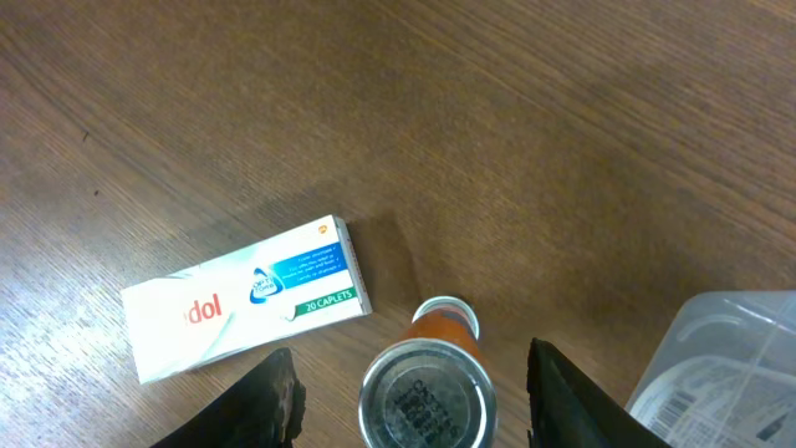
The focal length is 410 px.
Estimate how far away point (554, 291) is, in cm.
20.6
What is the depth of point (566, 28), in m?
0.224
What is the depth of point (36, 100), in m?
0.266
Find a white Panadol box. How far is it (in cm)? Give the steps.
Pixel: (280, 288)
Endpoints: (130, 333), (355, 262)
Size in the image = sqrt((355 - 130)^2 + (333 - 262)^2) = 236 px
Real size: about 12.3 cm
Depth = focal length * real size / size in the image = 410 * 12.3 / 236 = 21.4 cm
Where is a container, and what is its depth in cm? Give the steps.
Pixel: (427, 393)
Endpoints: (367, 372), (485, 372)
Size in the image = 485 - 367 = 118 px
Real size: about 2.3 cm
Depth = focal length * real size / size in the image = 410 * 2.3 / 118 = 8.0 cm
